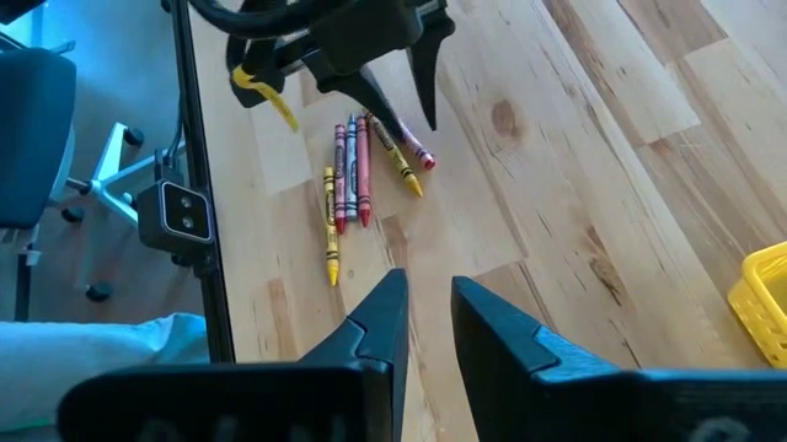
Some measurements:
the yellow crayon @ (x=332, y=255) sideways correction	left: 6.1 cm
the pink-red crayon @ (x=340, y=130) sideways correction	left: 6.1 cm
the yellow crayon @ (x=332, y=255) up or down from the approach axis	down
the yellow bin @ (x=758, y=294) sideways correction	right: 14.5 cm
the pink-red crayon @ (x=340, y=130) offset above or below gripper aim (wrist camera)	up: 1.2 cm
